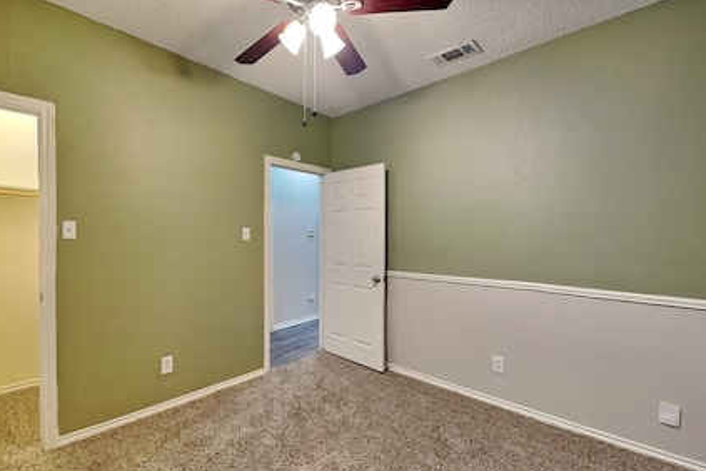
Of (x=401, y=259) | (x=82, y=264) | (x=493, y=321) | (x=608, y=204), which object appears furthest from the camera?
(x=401, y=259)

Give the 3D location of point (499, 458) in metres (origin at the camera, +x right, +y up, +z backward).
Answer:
(0.81, -1.27, -2.15)

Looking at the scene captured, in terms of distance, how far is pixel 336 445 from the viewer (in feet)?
7.07

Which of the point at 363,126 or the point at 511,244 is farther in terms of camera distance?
the point at 363,126

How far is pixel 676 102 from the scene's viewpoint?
7.32 feet

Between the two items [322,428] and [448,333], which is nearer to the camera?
[322,428]

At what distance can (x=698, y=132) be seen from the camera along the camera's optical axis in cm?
218

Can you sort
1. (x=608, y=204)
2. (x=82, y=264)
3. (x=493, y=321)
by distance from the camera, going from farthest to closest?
(x=493, y=321) > (x=608, y=204) > (x=82, y=264)

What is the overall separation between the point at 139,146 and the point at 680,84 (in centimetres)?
332

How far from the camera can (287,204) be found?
4.98m

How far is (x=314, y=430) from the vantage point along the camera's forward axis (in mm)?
2298

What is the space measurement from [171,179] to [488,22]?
2.40 meters

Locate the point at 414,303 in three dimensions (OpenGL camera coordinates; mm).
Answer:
(512, -607, -3297)

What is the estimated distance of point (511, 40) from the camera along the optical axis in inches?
102

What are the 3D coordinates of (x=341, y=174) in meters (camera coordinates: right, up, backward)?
(-0.17, 0.63, -3.64)

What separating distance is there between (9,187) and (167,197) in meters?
1.33

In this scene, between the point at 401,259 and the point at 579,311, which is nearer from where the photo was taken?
the point at 579,311

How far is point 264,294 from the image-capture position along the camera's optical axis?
3170 millimetres

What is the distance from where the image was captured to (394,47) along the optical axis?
2.59 m

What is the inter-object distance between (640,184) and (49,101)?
11.7 feet

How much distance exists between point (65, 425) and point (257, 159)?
234 cm

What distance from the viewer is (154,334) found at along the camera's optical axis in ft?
7.88

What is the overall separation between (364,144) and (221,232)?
1.69m
